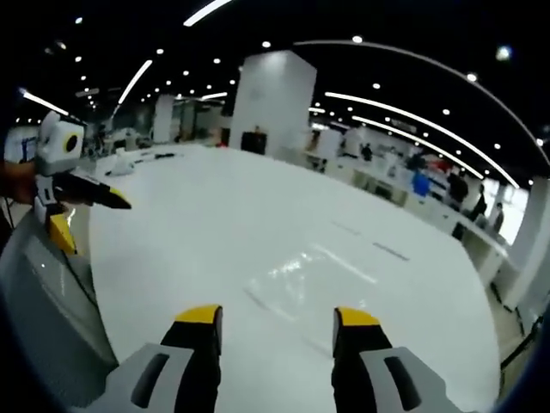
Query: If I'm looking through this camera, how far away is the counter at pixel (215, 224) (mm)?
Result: ~408 millimeters.
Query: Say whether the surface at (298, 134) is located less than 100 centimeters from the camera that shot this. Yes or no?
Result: No.
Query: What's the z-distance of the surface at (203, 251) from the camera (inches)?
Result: ~12 inches.
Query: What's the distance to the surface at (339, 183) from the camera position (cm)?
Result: ~103 centimeters.
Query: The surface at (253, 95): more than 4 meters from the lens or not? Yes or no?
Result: No.
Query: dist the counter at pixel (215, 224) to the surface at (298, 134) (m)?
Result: ~2.62 meters.
